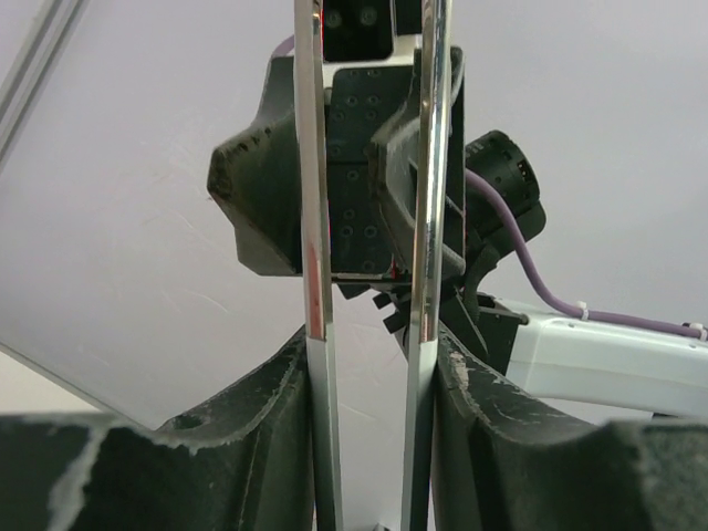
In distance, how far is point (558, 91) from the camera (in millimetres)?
614

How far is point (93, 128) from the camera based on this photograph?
26.50 inches

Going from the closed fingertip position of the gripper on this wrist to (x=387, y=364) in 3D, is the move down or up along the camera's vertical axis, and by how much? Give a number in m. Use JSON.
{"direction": "down", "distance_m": 0.121}

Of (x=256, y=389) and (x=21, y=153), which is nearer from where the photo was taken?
(x=256, y=389)

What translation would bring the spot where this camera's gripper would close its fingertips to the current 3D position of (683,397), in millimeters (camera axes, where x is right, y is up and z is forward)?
(222, -73, 167)

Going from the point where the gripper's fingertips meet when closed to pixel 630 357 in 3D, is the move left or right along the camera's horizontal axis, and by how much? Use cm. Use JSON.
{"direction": "right", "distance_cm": 18.0}

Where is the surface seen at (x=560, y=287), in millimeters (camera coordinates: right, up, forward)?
(282, -30, 637)

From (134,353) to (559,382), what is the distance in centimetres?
59.4

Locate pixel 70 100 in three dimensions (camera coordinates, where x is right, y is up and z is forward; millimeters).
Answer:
(-387, 226, 672)

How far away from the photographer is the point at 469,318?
0.894ft

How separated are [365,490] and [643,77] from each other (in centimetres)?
68.6

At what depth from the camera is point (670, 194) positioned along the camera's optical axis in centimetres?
61.7

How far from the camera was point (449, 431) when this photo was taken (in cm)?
8.8

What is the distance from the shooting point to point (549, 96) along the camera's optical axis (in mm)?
616

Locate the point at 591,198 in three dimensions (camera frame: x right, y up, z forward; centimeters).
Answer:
(31.9, 9.0, 62.4)

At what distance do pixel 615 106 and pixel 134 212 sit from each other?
668mm

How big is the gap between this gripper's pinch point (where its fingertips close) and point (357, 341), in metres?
0.532

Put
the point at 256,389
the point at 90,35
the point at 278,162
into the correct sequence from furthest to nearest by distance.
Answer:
the point at 90,35 → the point at 278,162 → the point at 256,389

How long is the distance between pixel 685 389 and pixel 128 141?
694 millimetres

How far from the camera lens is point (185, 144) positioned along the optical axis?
2.189 ft

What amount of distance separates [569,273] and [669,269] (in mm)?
139

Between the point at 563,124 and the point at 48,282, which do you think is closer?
the point at 563,124

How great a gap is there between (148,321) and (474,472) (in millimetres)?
697

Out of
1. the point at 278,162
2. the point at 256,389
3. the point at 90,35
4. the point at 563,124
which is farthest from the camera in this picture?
the point at 90,35

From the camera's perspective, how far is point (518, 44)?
61.3 centimetres

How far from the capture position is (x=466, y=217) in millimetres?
276

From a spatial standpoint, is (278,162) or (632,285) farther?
(632,285)
